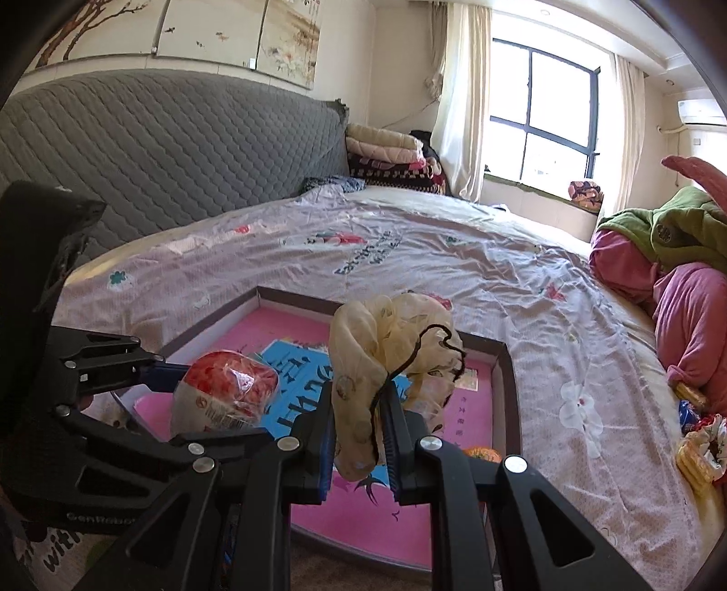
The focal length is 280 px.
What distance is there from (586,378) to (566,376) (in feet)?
0.133

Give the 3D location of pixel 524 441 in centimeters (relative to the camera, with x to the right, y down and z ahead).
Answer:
(13.9, 10.5, 19.2)

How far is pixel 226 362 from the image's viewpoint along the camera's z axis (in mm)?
140

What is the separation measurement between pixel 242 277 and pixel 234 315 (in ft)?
0.390

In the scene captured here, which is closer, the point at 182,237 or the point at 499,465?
the point at 499,465

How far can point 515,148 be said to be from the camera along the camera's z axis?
7.951ft

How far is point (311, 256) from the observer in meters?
0.487

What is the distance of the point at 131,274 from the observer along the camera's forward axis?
388 mm

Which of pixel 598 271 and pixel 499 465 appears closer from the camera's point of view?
pixel 499 465

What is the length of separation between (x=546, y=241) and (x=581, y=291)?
46.2cm

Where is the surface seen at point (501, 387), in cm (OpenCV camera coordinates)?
(13.0, 6.4, 23.1)

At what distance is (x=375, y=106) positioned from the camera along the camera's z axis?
2.181m

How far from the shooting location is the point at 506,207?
207.9cm

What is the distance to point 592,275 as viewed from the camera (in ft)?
1.960

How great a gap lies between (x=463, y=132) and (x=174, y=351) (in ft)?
8.754

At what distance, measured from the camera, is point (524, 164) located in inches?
97.07

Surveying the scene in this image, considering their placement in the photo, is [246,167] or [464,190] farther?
[464,190]

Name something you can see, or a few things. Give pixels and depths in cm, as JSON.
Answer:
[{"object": "cream scrunchie", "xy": [390, 355], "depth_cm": 11.6}]
